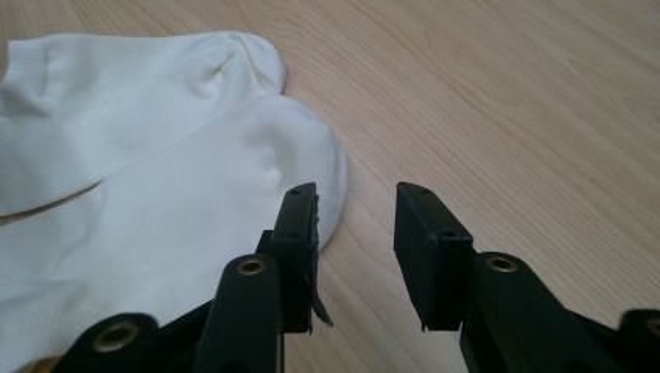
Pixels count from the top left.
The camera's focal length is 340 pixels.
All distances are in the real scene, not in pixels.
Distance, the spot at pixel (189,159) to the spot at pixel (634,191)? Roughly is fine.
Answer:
About 23 cm apart.
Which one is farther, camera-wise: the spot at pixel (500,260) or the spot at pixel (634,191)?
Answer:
I'd go with the spot at pixel (634,191).
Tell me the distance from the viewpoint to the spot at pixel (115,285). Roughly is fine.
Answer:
14 cm.
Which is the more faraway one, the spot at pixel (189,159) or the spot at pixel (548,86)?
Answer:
The spot at pixel (548,86) is deeper.
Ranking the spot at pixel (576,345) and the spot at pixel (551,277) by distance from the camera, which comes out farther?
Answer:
I'd go with the spot at pixel (551,277).
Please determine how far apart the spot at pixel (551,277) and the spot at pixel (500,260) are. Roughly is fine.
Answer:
I get 11 cm.
